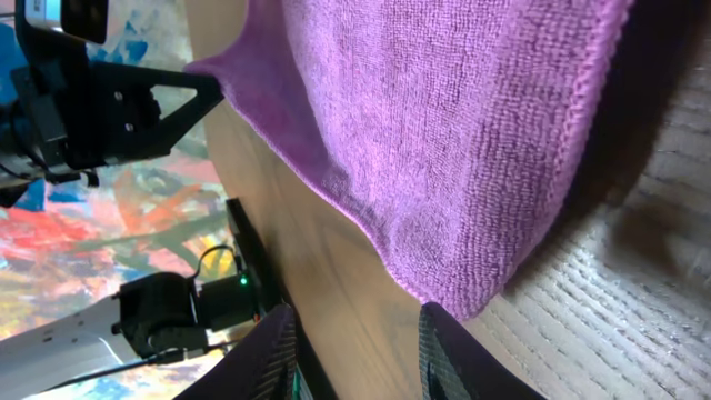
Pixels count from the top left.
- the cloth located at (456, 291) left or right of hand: Right
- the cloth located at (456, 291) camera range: 11.1 centimeters
